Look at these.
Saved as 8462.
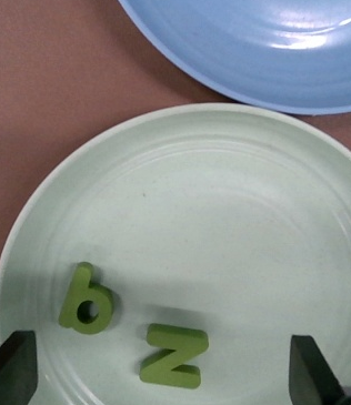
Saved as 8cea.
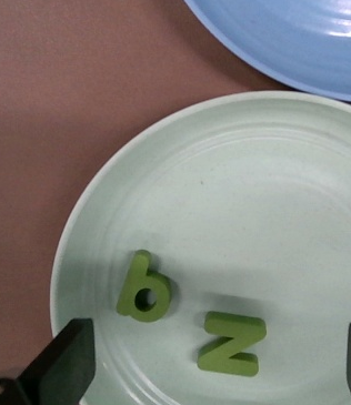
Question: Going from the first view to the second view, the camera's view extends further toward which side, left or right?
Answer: Left.

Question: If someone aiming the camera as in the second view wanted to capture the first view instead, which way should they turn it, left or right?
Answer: Right.

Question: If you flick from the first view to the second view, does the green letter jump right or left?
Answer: Right.

